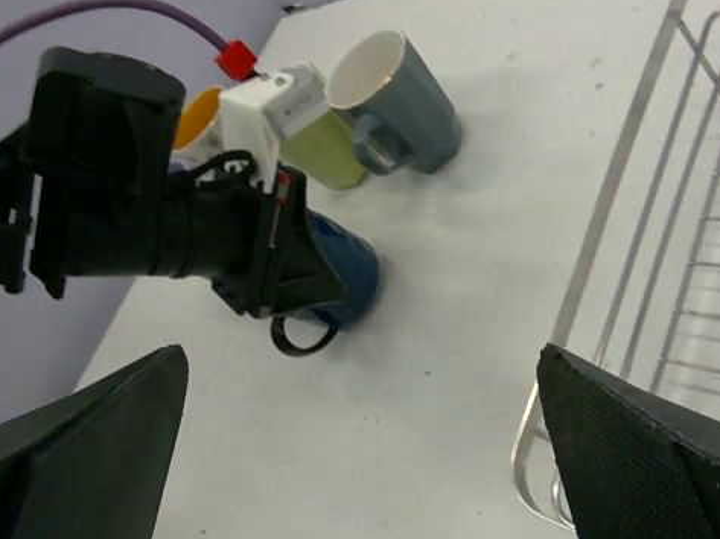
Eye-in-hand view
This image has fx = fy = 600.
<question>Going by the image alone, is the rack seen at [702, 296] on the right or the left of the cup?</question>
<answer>right</answer>
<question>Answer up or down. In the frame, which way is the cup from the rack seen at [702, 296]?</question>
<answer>up</answer>
